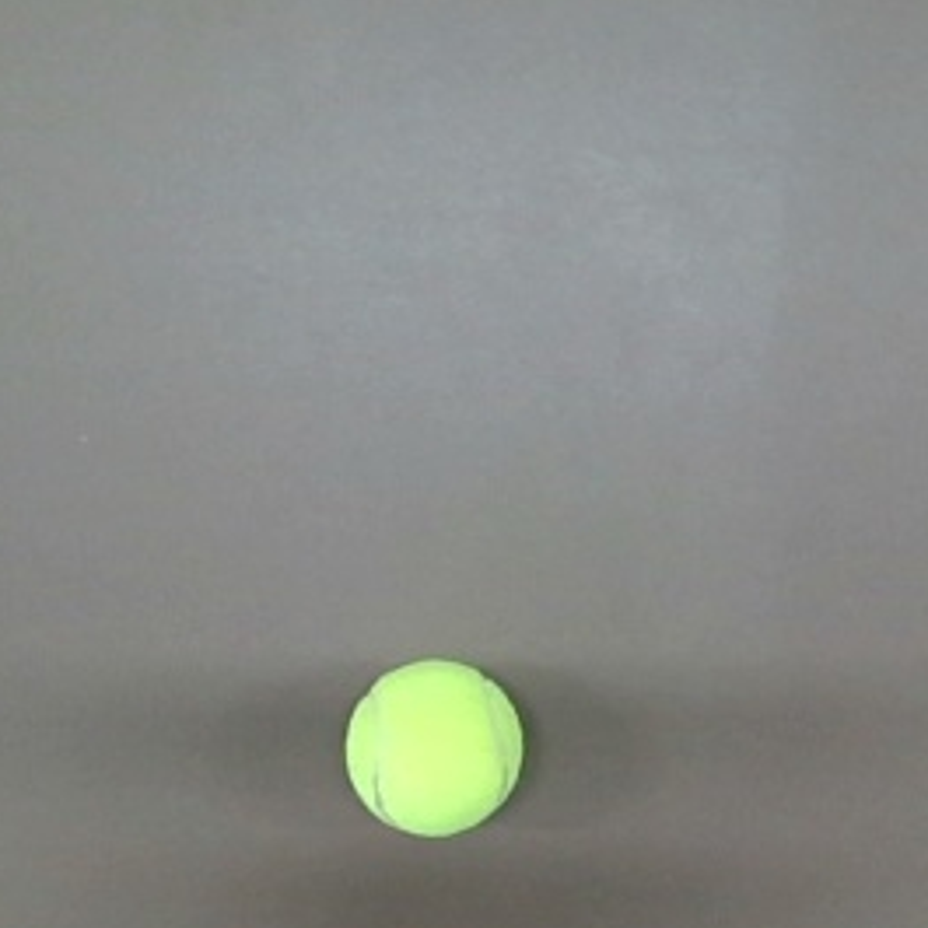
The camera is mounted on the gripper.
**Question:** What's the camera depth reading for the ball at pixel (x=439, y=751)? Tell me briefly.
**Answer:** The camera is 47.5 cm from the ball at pixel (x=439, y=751).

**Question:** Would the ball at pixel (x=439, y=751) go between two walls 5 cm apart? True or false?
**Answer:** False.

